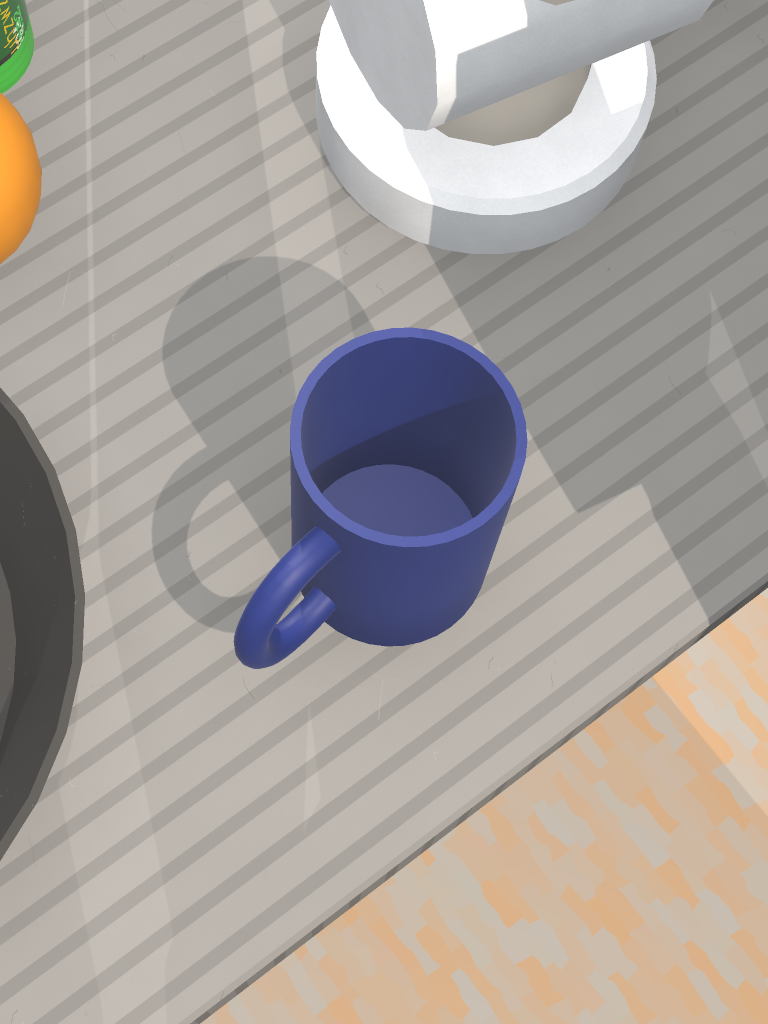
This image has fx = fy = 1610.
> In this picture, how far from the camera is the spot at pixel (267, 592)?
About 44.1 centimetres from the camera.
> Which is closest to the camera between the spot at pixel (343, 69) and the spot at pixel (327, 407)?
That would be the spot at pixel (327, 407).
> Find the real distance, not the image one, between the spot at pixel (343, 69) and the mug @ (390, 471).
Estimated: 14.2 centimetres.
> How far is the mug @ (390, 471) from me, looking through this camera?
Somewhere near 54.2 centimetres.
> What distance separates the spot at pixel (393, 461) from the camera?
54.0 centimetres.
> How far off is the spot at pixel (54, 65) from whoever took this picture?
59.5 centimetres.
